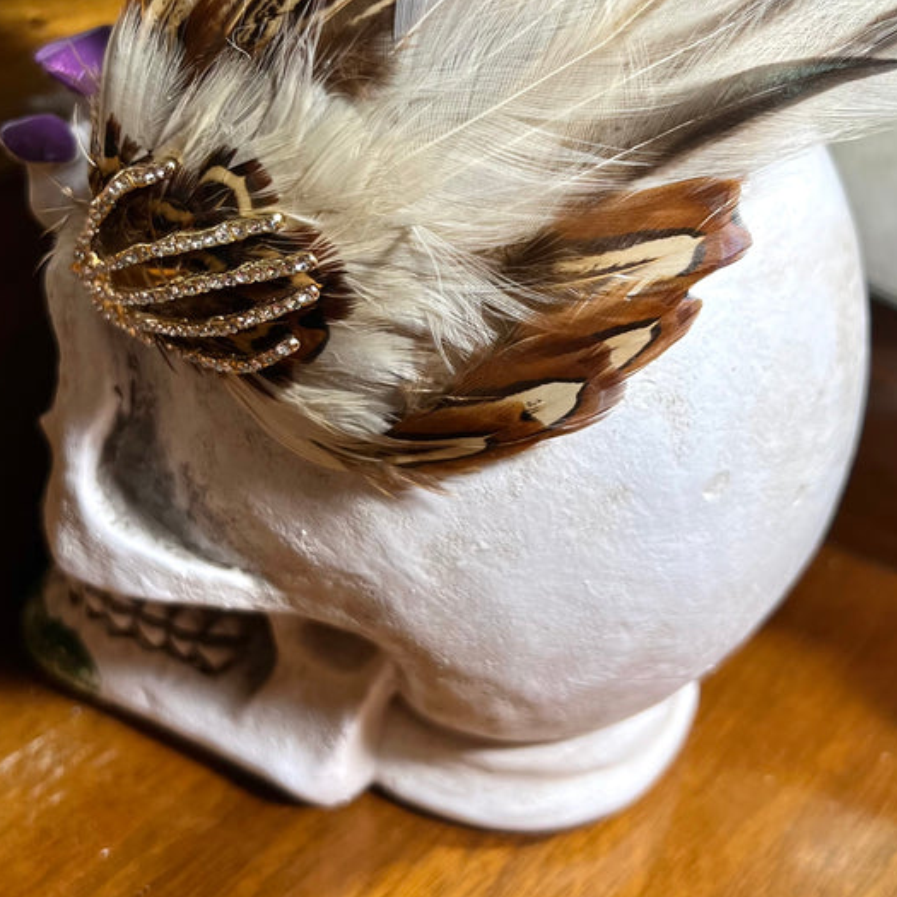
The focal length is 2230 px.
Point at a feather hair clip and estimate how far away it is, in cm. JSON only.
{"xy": [467, 123], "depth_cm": 33.1}
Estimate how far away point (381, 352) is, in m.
0.34
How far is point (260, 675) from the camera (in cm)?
43.6
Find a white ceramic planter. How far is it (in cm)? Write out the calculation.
Pixel: (462, 569)
Edge pixels: (40, 641), (848, 460)
Size in pixels = sqrt((848 - 40)^2 + (641 - 460)^2) = 828 px
True size: about 14.5 cm
Depth = focal length * true size / size in pixels = 2230 * 14.5 / 828 = 39.1 cm
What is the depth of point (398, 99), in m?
0.33
